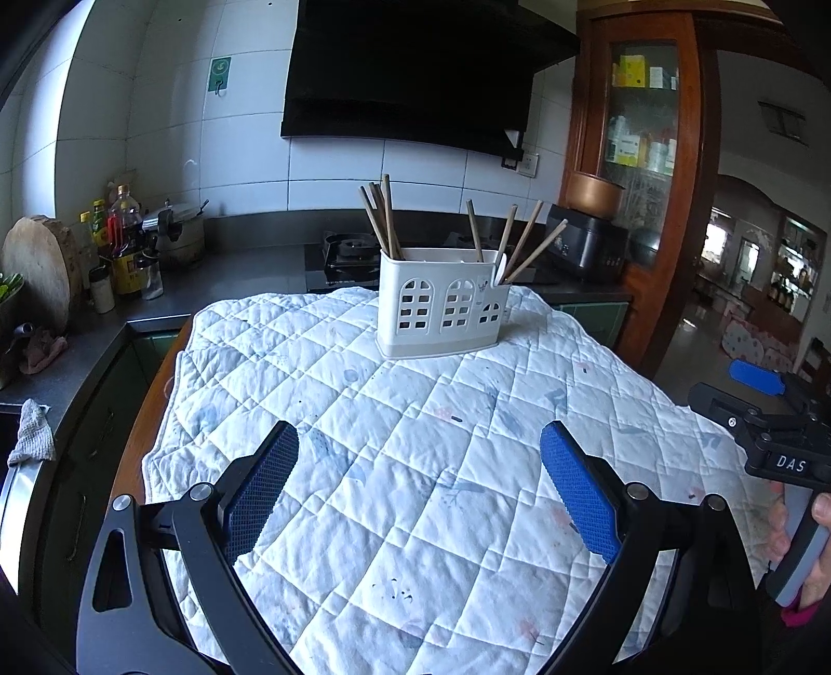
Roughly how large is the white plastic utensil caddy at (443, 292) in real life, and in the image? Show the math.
Actual span ≈ 15.7 cm
Edge pixels: (443, 248), (443, 355)
Span in the image = 355 − 248 = 107 px
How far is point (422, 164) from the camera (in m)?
1.06
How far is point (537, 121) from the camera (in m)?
1.09
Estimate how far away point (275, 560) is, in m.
0.18
